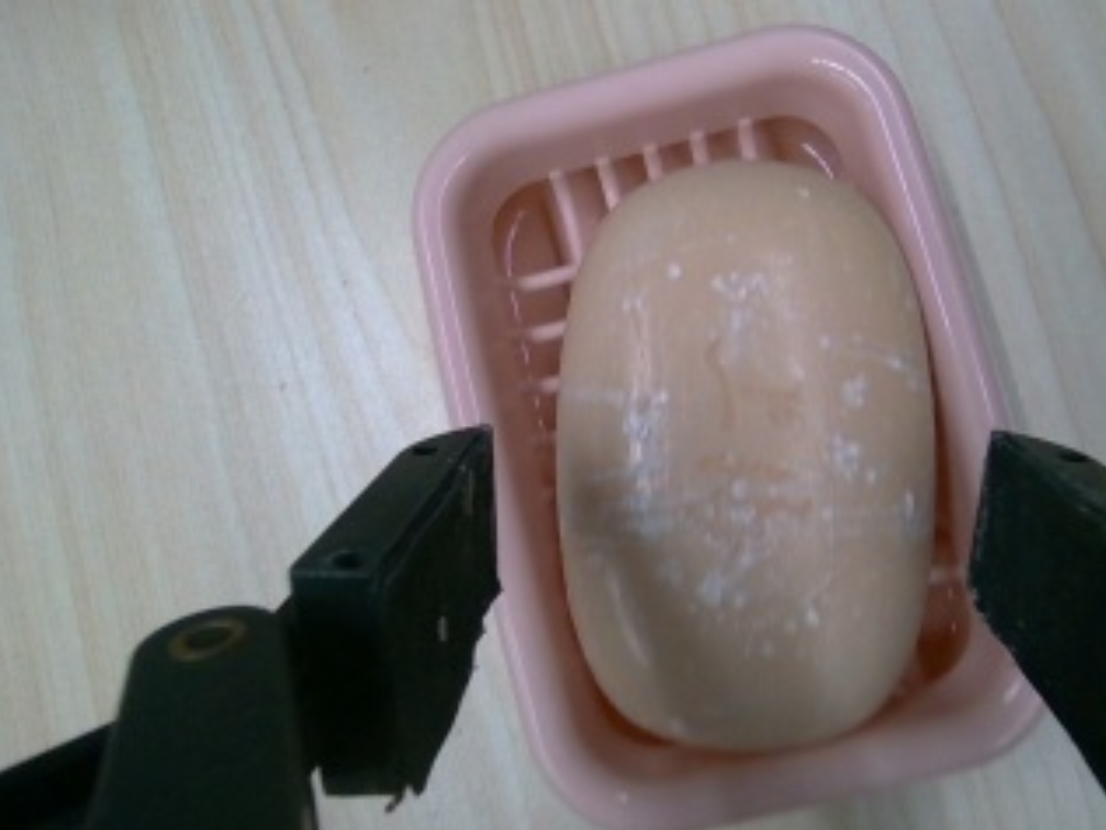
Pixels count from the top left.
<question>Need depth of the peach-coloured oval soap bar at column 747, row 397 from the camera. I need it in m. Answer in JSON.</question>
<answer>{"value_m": 0.105}</answer>
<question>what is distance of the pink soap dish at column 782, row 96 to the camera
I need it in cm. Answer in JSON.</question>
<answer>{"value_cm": 12.4}</answer>
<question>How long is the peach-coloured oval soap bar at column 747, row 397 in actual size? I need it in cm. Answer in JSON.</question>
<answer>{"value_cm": 8.6}</answer>
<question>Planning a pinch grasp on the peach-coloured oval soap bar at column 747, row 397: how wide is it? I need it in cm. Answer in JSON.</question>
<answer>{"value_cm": 5.5}</answer>
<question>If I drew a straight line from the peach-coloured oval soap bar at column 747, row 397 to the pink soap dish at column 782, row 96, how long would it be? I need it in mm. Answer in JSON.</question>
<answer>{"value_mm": 54}</answer>
